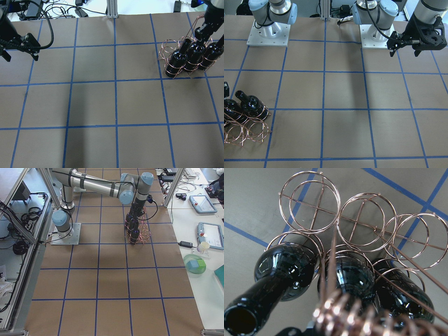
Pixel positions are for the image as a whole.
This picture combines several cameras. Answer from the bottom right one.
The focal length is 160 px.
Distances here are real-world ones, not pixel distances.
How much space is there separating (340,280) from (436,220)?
0.938ft

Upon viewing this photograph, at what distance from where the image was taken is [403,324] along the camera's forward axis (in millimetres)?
192

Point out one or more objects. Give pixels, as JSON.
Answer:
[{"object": "copper-coloured thin-wire basket", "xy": [356, 220]}]

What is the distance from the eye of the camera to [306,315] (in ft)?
1.29

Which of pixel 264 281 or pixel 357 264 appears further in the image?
pixel 357 264

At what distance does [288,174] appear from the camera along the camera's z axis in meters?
0.32

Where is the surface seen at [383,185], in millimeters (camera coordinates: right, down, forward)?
(92, -135, 329)

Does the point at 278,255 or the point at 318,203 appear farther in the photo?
the point at 318,203

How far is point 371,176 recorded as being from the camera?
32.6 centimetres

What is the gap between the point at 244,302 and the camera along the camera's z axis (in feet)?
0.37

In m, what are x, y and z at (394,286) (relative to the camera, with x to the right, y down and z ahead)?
(0.079, 0.050, 0.228)

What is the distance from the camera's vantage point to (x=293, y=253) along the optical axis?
20.0 cm

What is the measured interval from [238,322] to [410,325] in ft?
0.39

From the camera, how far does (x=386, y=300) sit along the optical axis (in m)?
0.23

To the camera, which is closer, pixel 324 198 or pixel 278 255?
pixel 278 255

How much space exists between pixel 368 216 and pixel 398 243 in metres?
0.09

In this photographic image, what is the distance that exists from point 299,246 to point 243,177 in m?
0.23

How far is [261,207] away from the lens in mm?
338
